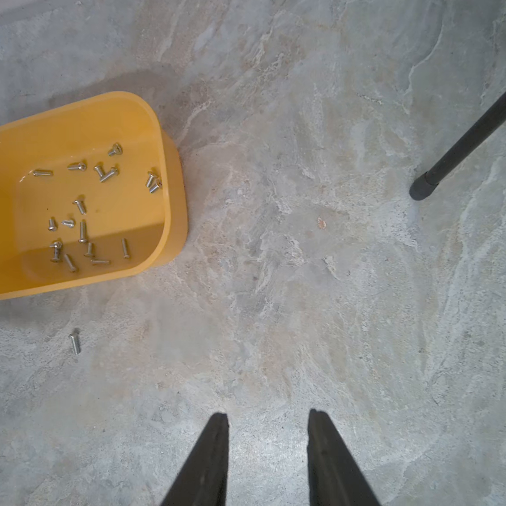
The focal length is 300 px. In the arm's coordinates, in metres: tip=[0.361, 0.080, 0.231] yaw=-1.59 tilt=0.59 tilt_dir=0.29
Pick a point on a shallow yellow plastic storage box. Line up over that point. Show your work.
Shallow yellow plastic storage box: pixel (5, 202)
Where the gripper would land: (312, 328)
Offset right in the image: about -0.368 m
Offset up in the image: about 0.132 m
Image right, in the arm's axes = (cos(yaw), sin(yaw)) = (cos(-1.59), sin(-1.59)) = (-0.019, -1.000)
Image up, in the arm's axes = (-sin(yaw), cos(yaw)) = (1.000, -0.019)
Move = offset right * image right + offset up * image up = -0.368 * (-0.019, -1.000) + 0.132 * (1.000, -0.019) = (0.139, 0.365) m
New position = tip + move = (0.361, 0.080) + (0.139, 0.365) = (0.500, 0.445) m
Length of the move = sqrt(0.139^2 + 0.365^2) = 0.391 m
Lined up already (within 0.02 m)? 0.391 >= 0.02, so no
